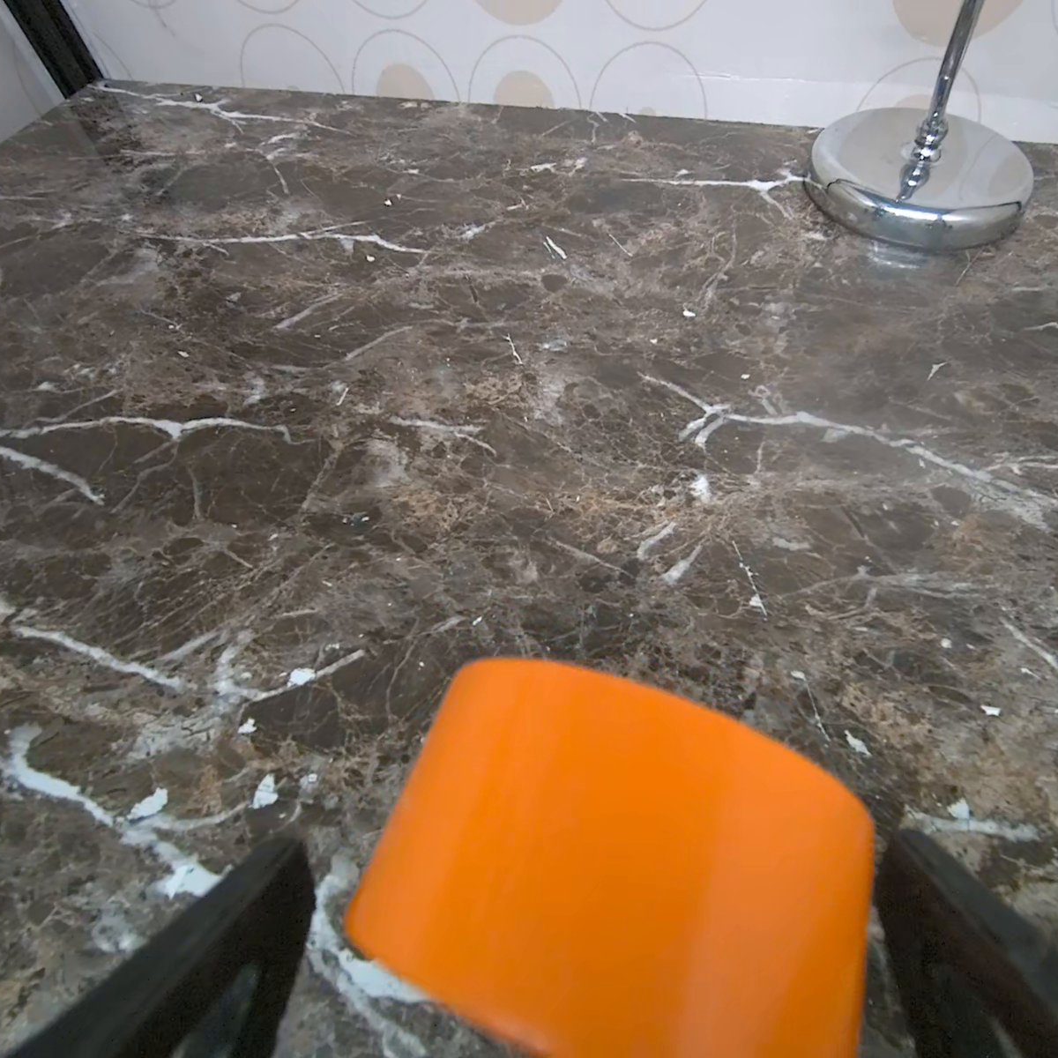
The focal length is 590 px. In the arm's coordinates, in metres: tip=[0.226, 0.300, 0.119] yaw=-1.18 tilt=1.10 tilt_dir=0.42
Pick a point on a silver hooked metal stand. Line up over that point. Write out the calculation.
Silver hooked metal stand: pixel (921, 182)
Where the gripper would land: (600, 864)
Gap right in the image ≈ 0.202 m
Gap up in the image ≈ 0.381 m
Image right, in the arm's axes = (cos(yaw), sin(yaw)) = (cos(-1.18), sin(-1.18)) = (0.381, -0.925)
Image up, in the arm's axes = (-sin(yaw), cos(yaw)) = (0.925, 0.381)
Move = gap right × image right + gap up × image up = 0.202 × (0.381, -0.925) + 0.381 × (0.925, 0.381) = (0.429, -0.042) m
New position = tip + move = (0.226, 0.300) + (0.429, -0.042) = (0.655, 0.258) m
Length of the move = √(0.429² + (-0.042)²) = 0.431 m
Lined up before the move (within 0.02 m)? 0.431 ≥ 0.02, so no
